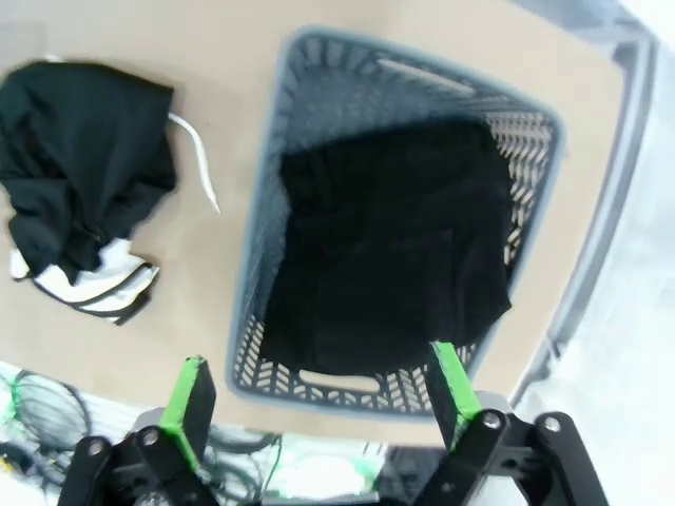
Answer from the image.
please estimate depth for the surface at <619, 246>
[A] 227 cm
[B] 394 cm
[C] 75 cm
[D] 130 cm
D
Distance from the surface at <143, 305> to the surface at <619, 246>?
[A] 449 cm
[B] 168 cm
[C] 274 cm
[D] 735 cm
B
Find the distance between the surface at <104, 309> and the camera.
[A] 64 cm
[B] 37 cm
B
camera to the surface at <477, 56> longer than camera to the surface at <90, 84>?
[A] Yes
[B] No
A
Estimate the distance from the camera to the surface at <613, 47>.
[A] 43 cm
[B] 69 cm
[C] 177 cm
[D] 110 cm
D
Estimate how far from the lens the surface at <535, 134> is.
[A] 28 cm
[B] 59 cm
[C] 14 cm
A
Work out how far the surface at <143, 305> is from the camera's viewpoint.
[A] 39 cm
[B] 378 cm
[C] 84 cm
[D] 178 cm
A
